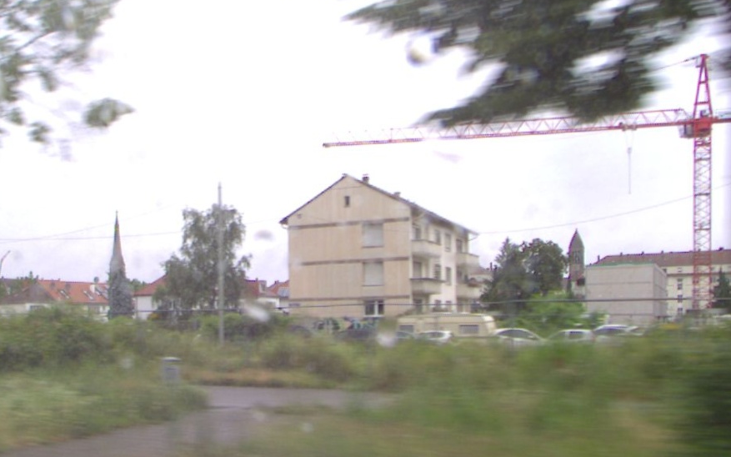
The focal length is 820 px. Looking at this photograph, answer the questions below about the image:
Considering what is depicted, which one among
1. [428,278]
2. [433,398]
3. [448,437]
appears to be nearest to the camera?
[448,437]

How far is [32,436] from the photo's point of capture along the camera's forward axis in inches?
403

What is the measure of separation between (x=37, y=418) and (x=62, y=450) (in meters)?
1.23

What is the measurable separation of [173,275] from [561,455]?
203 ft

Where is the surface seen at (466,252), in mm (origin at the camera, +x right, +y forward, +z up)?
(9060, 79009, -2249)

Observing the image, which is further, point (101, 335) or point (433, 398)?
point (101, 335)

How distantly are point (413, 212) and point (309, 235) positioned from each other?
817cm

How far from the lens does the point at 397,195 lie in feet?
252

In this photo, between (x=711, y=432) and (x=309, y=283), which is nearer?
(x=711, y=432)

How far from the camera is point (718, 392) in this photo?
7.32 meters

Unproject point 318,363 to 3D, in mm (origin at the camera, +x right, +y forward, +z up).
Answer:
(-1210, 21077, -3344)

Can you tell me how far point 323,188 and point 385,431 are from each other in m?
56.0

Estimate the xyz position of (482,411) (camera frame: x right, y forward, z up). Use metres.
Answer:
(1.60, 11.68, -2.47)

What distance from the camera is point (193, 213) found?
226ft

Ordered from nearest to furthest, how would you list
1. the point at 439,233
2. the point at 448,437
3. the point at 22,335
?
1. the point at 448,437
2. the point at 22,335
3. the point at 439,233

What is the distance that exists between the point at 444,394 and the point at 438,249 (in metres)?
52.6

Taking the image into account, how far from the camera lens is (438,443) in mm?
9751

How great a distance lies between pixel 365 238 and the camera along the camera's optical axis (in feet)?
208

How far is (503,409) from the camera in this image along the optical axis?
38.9ft

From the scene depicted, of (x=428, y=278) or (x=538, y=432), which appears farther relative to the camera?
(x=428, y=278)

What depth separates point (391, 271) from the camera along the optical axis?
62.3 meters

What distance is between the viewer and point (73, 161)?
42.2 ft

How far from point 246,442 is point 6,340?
17.2 meters
